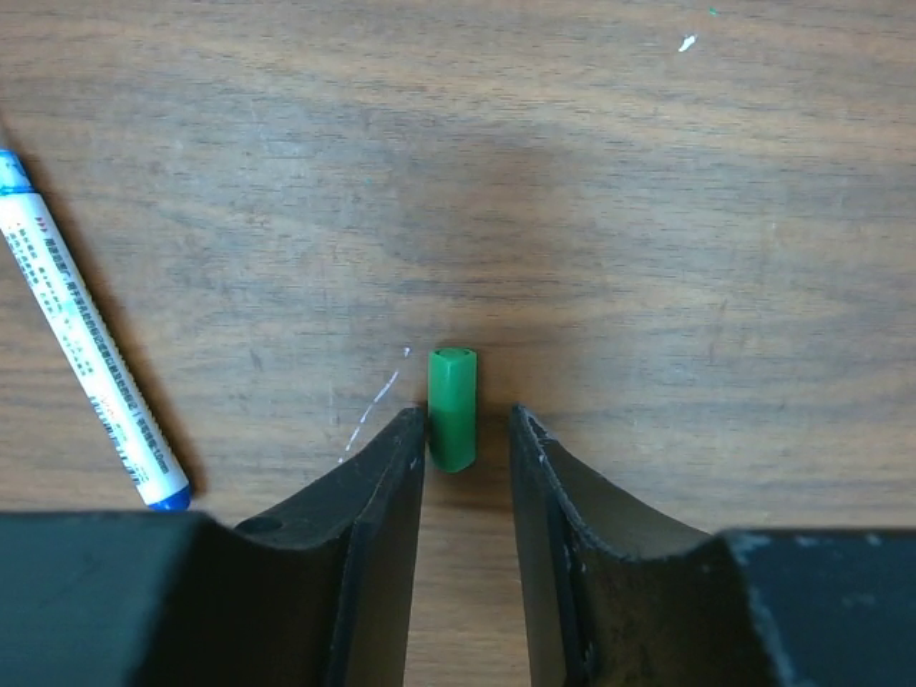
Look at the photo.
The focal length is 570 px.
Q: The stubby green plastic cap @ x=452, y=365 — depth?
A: 13.9 centimeters
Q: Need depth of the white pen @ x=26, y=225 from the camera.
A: 13.9 centimeters
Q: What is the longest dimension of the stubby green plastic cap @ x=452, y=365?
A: 3.2 centimeters
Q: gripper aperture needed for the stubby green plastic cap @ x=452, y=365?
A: 1.2 centimeters
